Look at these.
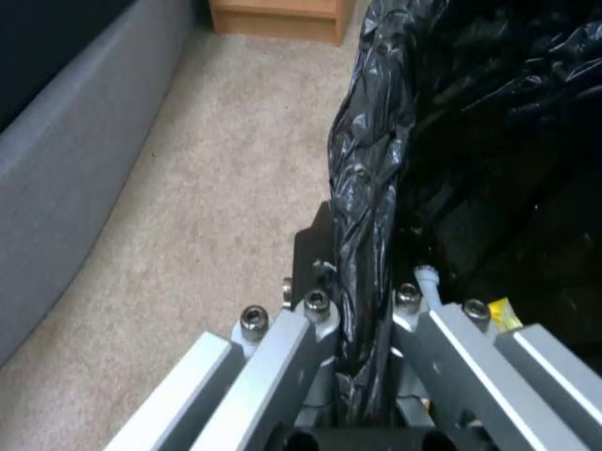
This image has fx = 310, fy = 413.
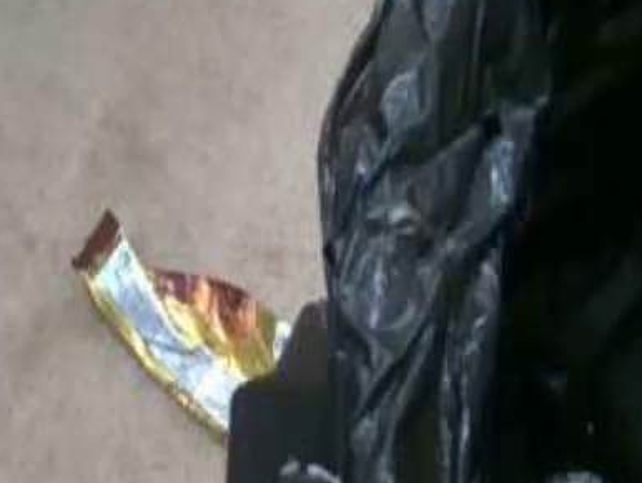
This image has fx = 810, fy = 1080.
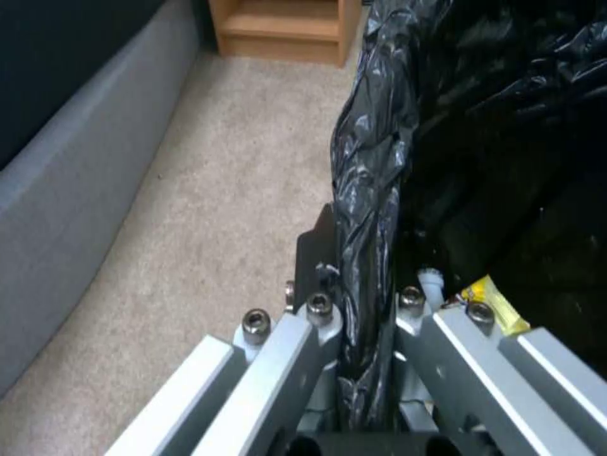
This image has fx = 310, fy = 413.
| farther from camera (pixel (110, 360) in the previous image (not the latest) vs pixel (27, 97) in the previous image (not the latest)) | Pixel (27, 97) in the previous image (not the latest). |
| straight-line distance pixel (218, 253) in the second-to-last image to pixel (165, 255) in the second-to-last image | 3.7 cm. |
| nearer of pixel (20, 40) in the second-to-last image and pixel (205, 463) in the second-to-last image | Pixel (205, 463) in the second-to-last image. |
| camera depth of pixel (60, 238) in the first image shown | 45.3 cm. |
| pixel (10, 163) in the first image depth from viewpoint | 37.6 cm. |
